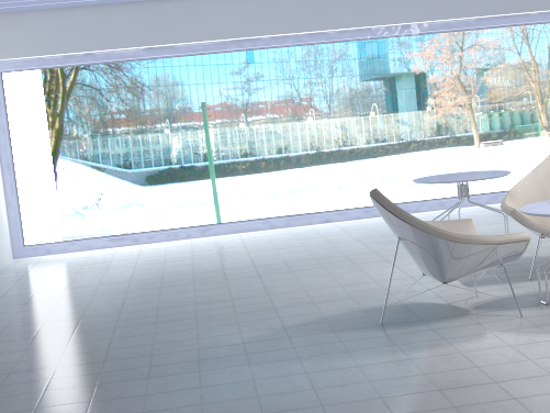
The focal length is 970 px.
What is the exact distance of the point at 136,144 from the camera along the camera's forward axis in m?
11.7

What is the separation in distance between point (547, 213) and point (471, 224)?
67 cm

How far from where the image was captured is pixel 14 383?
16.3ft

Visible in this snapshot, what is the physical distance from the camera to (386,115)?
39.2 ft

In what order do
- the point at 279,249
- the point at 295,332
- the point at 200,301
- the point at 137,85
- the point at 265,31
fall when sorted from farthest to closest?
the point at 137,85, the point at 265,31, the point at 279,249, the point at 200,301, the point at 295,332

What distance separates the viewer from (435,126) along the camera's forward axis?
12.0 meters

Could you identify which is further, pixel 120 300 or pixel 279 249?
pixel 279 249

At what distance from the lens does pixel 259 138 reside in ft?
38.9

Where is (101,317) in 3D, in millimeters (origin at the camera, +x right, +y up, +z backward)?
(-1139, -734, -6461)

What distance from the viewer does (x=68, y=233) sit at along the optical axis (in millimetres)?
11733

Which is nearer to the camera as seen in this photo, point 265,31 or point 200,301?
point 200,301

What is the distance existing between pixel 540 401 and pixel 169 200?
838 cm

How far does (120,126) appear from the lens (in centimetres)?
1168

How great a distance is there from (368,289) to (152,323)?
4.73ft

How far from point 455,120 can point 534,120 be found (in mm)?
1025

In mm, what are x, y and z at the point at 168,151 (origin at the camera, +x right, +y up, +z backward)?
(-1273, 664, -11757)

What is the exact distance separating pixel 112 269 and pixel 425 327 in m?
4.05

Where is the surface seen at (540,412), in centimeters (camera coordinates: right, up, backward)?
(101, -79, -367)

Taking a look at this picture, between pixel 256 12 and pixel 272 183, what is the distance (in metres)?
2.60

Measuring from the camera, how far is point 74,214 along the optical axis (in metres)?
11.7

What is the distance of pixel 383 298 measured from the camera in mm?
6114

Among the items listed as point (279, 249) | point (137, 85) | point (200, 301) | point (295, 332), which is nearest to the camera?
point (295, 332)

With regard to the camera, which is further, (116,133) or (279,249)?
(116,133)
